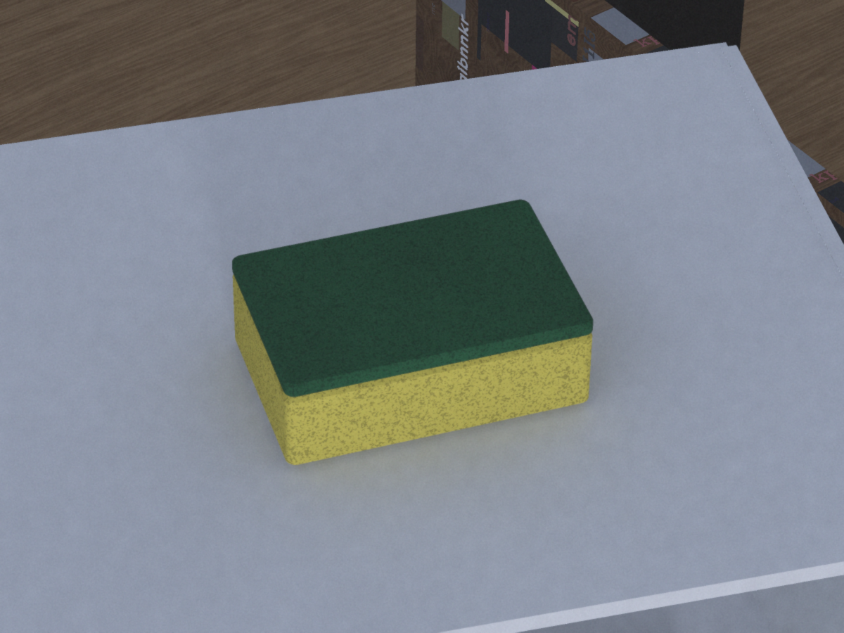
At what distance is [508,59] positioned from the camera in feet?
7.11

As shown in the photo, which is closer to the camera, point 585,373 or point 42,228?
point 585,373

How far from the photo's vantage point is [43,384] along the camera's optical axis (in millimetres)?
1122

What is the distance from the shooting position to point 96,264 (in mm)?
1173

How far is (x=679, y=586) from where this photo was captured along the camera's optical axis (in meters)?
1.05

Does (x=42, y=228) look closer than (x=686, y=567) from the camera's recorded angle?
No

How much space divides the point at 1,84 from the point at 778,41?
984 millimetres

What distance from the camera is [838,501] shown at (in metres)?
1.08

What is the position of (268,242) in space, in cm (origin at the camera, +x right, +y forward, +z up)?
(-5.9, 118.3, 2.8)

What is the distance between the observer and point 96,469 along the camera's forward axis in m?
1.09

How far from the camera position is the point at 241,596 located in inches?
41.10

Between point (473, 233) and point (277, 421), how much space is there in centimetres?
10.3

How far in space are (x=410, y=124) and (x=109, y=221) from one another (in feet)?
0.43

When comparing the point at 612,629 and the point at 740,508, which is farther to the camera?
the point at 612,629

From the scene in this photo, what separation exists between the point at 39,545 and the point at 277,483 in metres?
0.09

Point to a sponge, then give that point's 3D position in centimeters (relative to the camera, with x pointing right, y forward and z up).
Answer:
(411, 330), at (-0.4, 108.6, -0.5)

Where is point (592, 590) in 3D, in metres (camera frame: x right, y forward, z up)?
(0.058, 1.048, -0.093)

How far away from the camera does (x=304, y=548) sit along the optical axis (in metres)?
1.06
